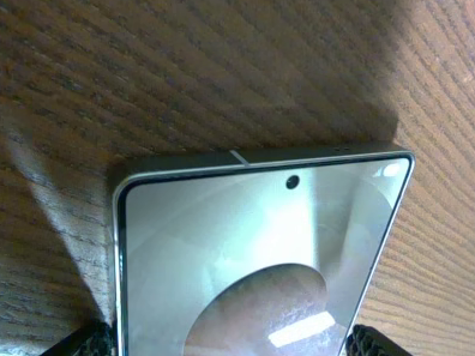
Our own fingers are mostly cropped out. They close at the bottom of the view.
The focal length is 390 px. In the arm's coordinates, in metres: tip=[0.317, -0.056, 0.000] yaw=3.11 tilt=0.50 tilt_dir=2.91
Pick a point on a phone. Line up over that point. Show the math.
Phone: pixel (252, 228)
Spot straight below the gripper: (208, 323)
Error right in the picture ≈ 0.011 m
Error up in the picture ≈ 0.027 m
Picture right, in the arm's axes = (cos(yaw), sin(yaw)) = (cos(3.11), sin(3.11)) = (-1.000, 0.032)
Picture up, in the arm's axes = (-sin(yaw), cos(yaw)) = (-0.032, -1.000)
Move = error right · picture right + error up · picture up = 0.011 · (-1.000, 0.032) + 0.027 · (-0.032, -1.000) = (-0.012, -0.027) m
Goal = tip + move = (0.317, -0.056) + (-0.012, -0.027) = (0.305, -0.083) m
Distance to move = √((-0.012)² + (-0.027)²) = 0.030 m
Lined up before the move (within 0.02 m)? 0.030 ≥ 0.02, so no
